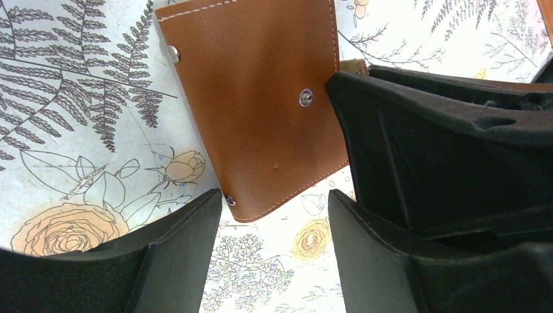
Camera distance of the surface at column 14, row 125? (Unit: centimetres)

9.7 centimetres, roughly.

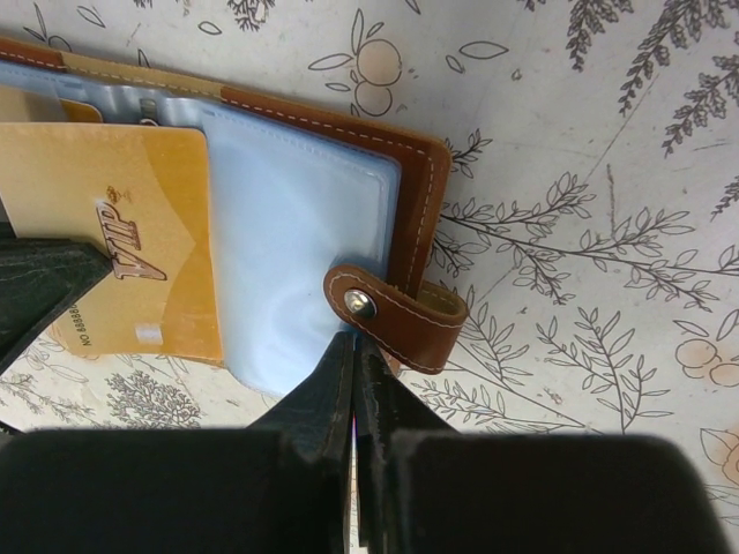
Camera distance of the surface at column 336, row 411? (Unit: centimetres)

8.6 centimetres, roughly.

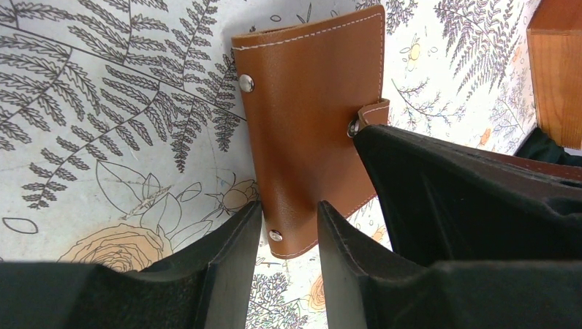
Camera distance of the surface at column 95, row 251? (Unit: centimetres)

11.0 centimetres, roughly.

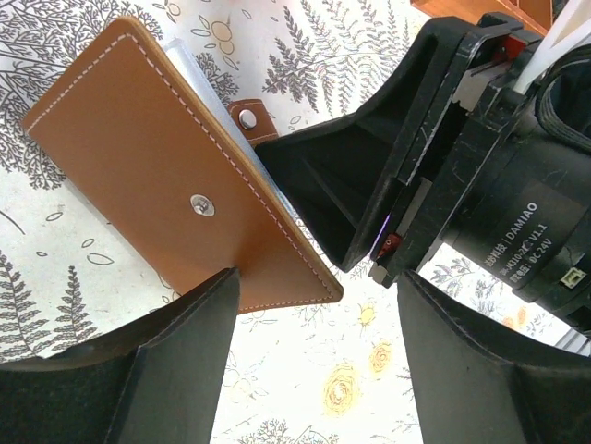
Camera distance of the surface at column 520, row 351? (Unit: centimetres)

7.0 centimetres, roughly.

